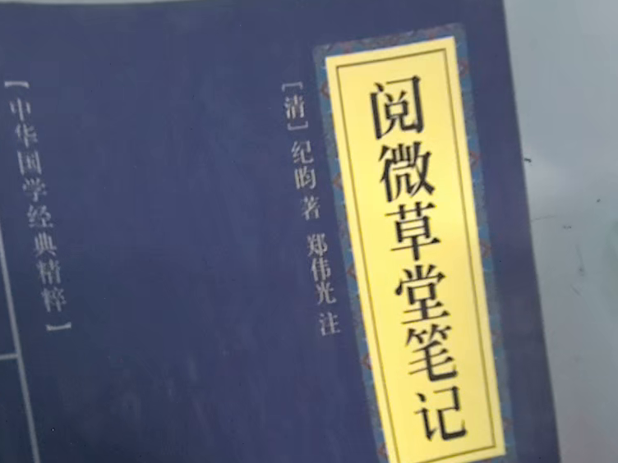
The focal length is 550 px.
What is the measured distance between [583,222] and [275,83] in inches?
5.37

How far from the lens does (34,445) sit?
8.7 cm

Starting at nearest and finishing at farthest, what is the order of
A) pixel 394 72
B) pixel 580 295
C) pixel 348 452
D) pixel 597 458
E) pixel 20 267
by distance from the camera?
1. pixel 20 267
2. pixel 348 452
3. pixel 394 72
4. pixel 597 458
5. pixel 580 295

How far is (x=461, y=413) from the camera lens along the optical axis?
0.130 meters

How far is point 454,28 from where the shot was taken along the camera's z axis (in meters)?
0.148

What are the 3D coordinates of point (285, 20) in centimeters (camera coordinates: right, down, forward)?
(-0.7, -4.3, 13.7)

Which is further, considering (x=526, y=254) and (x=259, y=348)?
(x=526, y=254)

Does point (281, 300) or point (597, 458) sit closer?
point (281, 300)

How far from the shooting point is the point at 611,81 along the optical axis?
26.1cm

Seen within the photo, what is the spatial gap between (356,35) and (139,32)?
4.9 centimetres

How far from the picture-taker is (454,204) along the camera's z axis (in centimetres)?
13.9

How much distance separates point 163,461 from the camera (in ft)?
0.323

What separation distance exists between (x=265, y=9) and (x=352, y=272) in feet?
0.193

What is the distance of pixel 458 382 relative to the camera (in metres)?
0.131

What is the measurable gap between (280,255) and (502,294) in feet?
0.173

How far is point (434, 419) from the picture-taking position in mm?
127

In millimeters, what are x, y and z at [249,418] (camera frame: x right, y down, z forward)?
(-12, 36, 109)

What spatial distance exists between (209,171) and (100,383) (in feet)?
0.158

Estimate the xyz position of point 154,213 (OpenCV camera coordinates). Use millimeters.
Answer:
(-32, -3, 113)

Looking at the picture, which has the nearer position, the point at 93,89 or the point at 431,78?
the point at 93,89

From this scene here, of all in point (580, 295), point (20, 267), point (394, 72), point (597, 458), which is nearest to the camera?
point (20, 267)

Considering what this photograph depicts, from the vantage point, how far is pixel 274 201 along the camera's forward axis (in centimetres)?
12.5

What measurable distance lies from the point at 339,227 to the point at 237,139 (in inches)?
1.13
